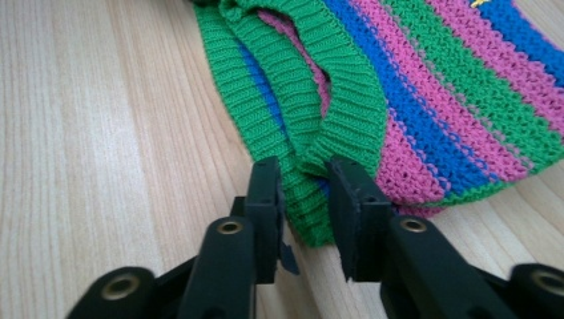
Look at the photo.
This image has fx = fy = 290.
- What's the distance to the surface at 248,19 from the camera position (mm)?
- Roughly 145 mm
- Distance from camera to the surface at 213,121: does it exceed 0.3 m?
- No
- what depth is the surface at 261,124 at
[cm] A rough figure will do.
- Roughly 11 cm
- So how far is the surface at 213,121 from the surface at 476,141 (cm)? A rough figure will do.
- Roughly 11 cm
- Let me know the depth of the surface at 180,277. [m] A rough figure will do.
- Roughly 0.06 m
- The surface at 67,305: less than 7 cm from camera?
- No
